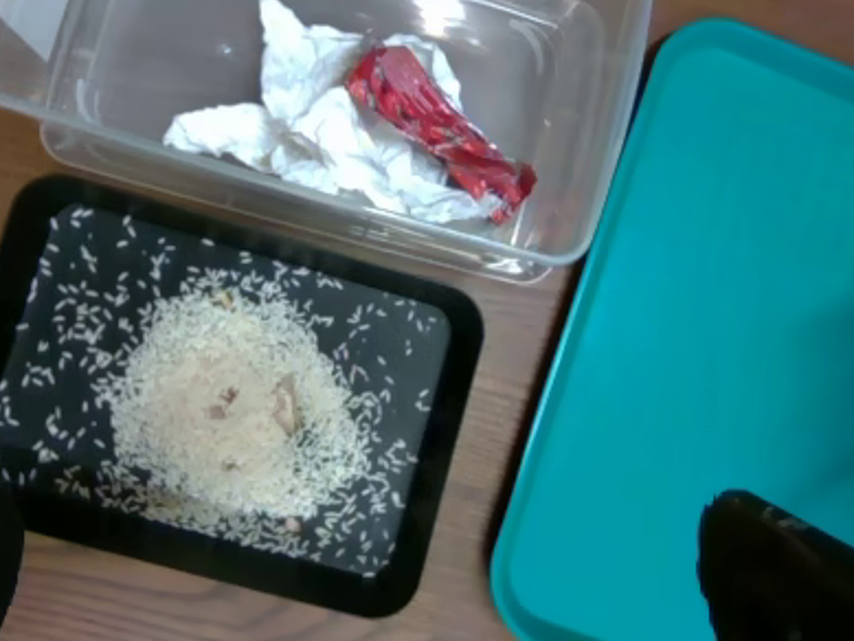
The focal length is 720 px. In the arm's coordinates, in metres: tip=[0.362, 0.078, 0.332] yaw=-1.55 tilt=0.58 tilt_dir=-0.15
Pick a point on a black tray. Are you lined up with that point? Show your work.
Black tray: pixel (62, 516)
Where the gripper would land: (300, 383)
Gap right in the image: about -0.135 m
Gap up in the image: about -0.076 m
Image right, in the arm's axes = (cos(yaw), sin(yaw)) = (cos(-1.55), sin(-1.55)) = (0.021, -1.000)
Image up, in the arm's axes = (-sin(yaw), cos(yaw)) = (1.000, 0.021)
Move = gap right * image right + gap up * image up = -0.135 * (0.021, -1.000) + (-0.076) * (1.000, 0.021) = (-0.079, 0.133) m
Target = tip + move = (0.362, 0.078) + (-0.079, 0.133) = (0.283, 0.211) m
Length of the move = sqrt((-0.079)^2 + 0.133^2) = 0.155 m
Lined up (within 0.02 m)? 0.155 >= 0.02, so no
